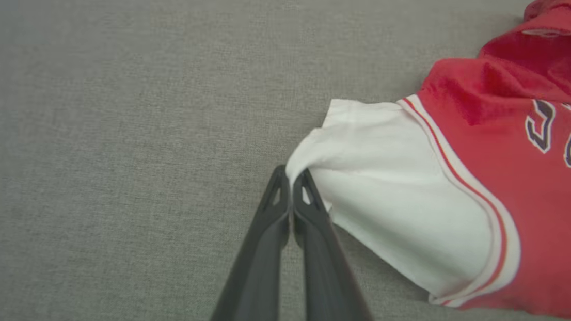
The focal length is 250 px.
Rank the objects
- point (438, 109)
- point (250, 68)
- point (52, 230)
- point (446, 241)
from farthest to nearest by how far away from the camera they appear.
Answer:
point (250, 68), point (438, 109), point (52, 230), point (446, 241)

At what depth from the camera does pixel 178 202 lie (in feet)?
0.519

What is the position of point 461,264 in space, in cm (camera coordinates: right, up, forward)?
(8.8, -5.2, 12.6)

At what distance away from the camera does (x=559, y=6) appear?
20.2 centimetres

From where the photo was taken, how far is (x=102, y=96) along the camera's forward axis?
0.183m

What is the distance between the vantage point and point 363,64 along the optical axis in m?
0.213

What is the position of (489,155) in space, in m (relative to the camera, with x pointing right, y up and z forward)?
(0.135, 0.003, 0.165)

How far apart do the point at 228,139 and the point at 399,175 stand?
11.1 centimetres

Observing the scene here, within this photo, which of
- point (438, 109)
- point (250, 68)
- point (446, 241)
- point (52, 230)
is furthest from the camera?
point (250, 68)

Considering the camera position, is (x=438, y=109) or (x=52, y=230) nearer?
(x=52, y=230)

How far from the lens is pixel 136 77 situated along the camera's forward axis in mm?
192

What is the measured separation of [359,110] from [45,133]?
21.6cm

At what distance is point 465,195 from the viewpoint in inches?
5.46

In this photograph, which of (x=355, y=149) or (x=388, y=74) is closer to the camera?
(x=355, y=149)

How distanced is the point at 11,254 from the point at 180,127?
0.125 m

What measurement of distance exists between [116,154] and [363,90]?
0.187 m

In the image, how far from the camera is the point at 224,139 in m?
0.176

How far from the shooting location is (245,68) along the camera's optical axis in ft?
0.663

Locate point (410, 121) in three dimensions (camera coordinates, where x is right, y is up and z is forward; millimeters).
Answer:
(82, 26, 166)

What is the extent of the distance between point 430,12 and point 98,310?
0.369 meters

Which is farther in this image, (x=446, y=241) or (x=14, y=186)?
(x=14, y=186)

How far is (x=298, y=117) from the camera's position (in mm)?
187

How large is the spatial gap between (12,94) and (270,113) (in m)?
0.200
